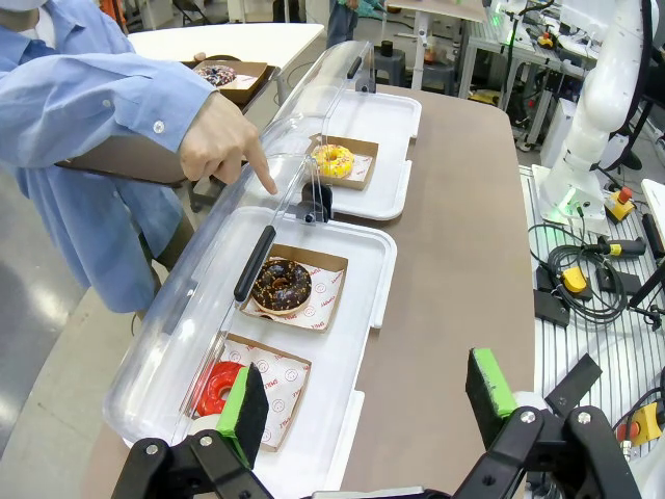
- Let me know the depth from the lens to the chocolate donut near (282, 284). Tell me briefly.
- It's 55.7 centimetres away.
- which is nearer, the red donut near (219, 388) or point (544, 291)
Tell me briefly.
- The red donut near (219, 388) is in front.
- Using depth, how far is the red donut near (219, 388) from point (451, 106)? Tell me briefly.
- It's about 91.0 centimetres.
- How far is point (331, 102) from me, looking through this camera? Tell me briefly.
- Depth: 60.3 centimetres.
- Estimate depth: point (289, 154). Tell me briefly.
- Somewhere near 51.3 centimetres.
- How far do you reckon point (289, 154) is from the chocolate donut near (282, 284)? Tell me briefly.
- Straight line: 19.0 centimetres.
